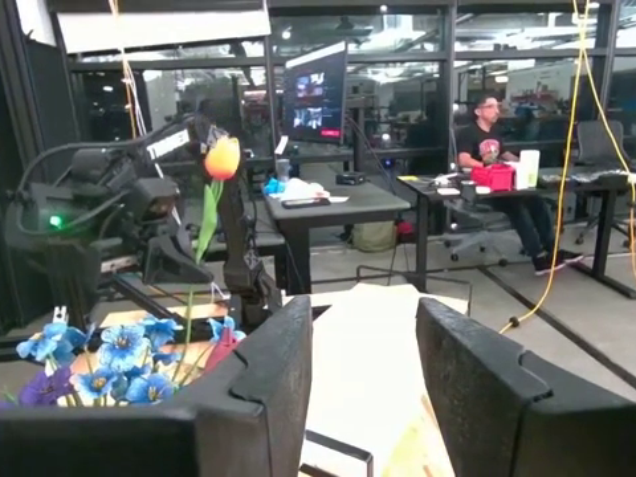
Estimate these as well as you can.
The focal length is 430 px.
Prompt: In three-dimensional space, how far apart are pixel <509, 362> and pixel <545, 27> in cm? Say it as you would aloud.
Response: four hundred thirty-four centimetres

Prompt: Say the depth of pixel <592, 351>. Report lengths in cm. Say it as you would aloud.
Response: two hundred thirteen centimetres

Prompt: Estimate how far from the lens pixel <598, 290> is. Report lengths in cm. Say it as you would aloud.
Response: two hundred seventy-nine centimetres

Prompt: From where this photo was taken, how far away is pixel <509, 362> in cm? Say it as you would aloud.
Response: seven centimetres

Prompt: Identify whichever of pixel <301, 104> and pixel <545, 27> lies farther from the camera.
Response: pixel <545, 27>

